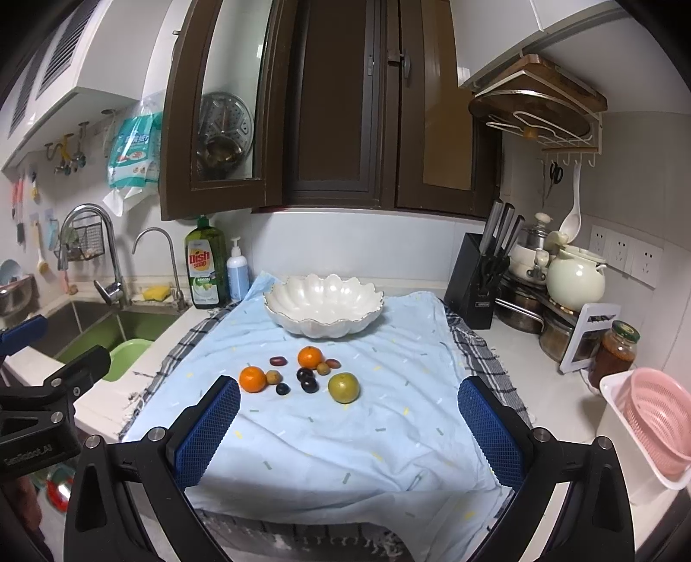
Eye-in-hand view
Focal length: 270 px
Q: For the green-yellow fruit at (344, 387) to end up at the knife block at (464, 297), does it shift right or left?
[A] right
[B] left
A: A
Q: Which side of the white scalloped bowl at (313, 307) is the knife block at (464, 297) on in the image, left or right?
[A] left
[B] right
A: B
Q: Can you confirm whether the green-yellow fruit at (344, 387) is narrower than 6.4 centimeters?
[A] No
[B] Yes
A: B
